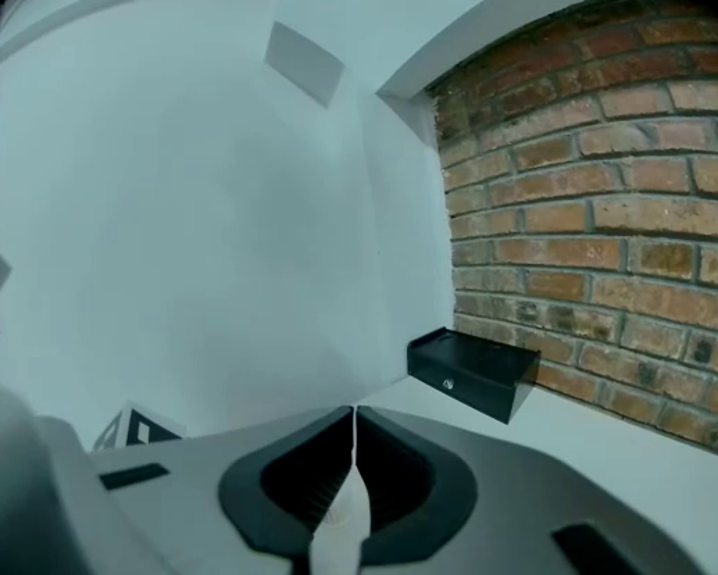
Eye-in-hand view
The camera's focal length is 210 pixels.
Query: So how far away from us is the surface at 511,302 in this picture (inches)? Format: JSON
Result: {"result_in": 14.2}
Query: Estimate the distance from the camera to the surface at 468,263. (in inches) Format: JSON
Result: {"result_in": 17.3}
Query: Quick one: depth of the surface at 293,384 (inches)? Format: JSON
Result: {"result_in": 14.1}
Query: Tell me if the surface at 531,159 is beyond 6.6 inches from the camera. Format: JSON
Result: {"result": true}
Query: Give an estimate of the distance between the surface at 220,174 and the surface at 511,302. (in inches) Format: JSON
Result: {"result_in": 22.7}
